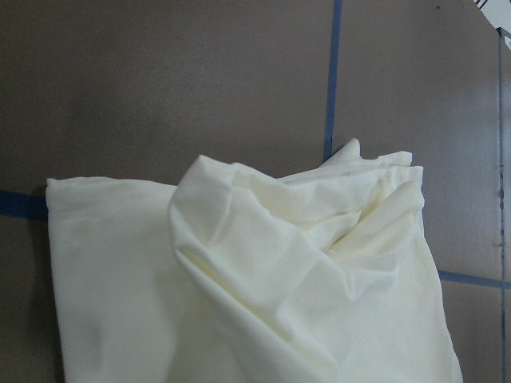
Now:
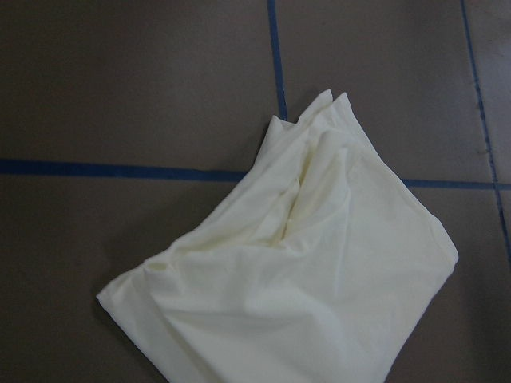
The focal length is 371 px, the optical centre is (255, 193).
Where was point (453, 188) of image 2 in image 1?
[469, 284]
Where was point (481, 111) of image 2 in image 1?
[501, 199]
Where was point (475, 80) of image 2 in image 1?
[499, 165]
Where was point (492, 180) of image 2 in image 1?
[500, 278]
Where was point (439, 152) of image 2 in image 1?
[463, 239]
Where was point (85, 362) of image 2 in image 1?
out of view
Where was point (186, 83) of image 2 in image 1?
[221, 98]
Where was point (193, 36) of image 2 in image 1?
[242, 35]
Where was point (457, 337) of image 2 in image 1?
out of view
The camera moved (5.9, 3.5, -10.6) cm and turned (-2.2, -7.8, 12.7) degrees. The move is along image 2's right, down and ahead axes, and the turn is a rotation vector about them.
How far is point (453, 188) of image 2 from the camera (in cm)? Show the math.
In image 1: (469, 284)
Lens distortion: small
Without the rotation = (469, 284) rotated by (2.2, 7.8, -12.7) degrees = (556, 218)
Disparity in x = 556 - 453 = 103 px
Pixels from centre = 556 - 255 = 301 px
Depth = (focal length · move right - pixels from centre · move ahead) / disparity = (371 · 5.9 - 301 · (-10.6)) / 103 = (2188.9 - (-3190.6)) / 103 = 5379.5 / 103 = 52.2 cm
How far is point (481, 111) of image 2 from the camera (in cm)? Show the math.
In image 1: (501, 199)
Lens distortion: small
Without the rotation = (501, 199) rotated by (2.2, 7.8, -12.7) degrees = (575, 118)
Disparity in x = 575 - 481 = 94 px
Pixels from centre = 575 - 255 = 320 px
Depth = (focal length · move right - pixels from centre · move ahead) / disparity = (371 · 5.9 - 320 · (-10.6)) / 94 = (2188.9 - (-3392)) / 94 = 5580.9 / 94 = 59.4 cm
